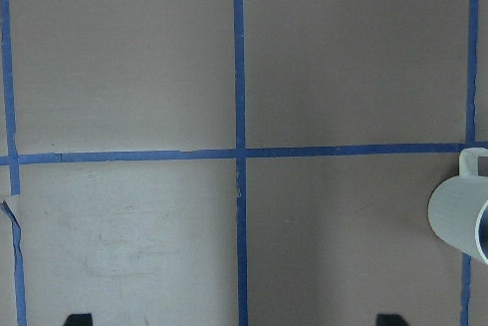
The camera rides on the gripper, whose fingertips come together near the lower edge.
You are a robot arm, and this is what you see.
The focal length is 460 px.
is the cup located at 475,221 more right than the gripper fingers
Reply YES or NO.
YES.

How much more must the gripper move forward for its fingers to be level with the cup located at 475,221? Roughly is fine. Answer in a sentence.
The fingertips would come level with the cup located at 475,221 after a forward move of 24 cm.

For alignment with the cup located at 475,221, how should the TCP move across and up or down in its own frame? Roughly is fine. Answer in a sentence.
To line the gripper up with the cup located at 475,221 in its own frame, it should move 23 cm to the right and 2 cm down.

